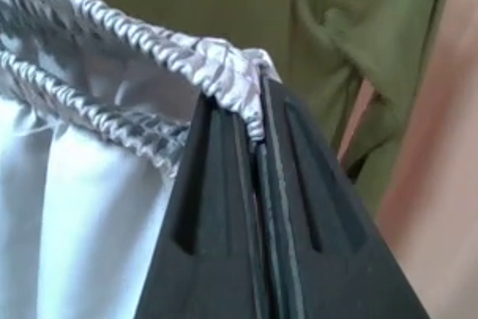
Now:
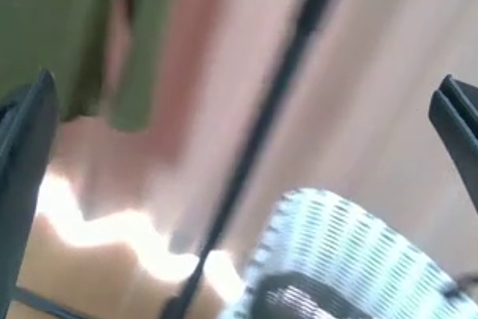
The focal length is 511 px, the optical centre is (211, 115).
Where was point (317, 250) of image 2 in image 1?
out of view
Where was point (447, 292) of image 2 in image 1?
out of view
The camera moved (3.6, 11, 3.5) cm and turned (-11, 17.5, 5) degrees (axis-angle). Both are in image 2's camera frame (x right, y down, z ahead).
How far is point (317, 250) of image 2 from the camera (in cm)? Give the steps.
In image 1: out of view, so can't triangulate
Estimated depth: about 66.7 cm
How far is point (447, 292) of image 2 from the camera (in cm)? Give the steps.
In image 1: out of view, so can't triangulate
Estimated depth: about 61.3 cm
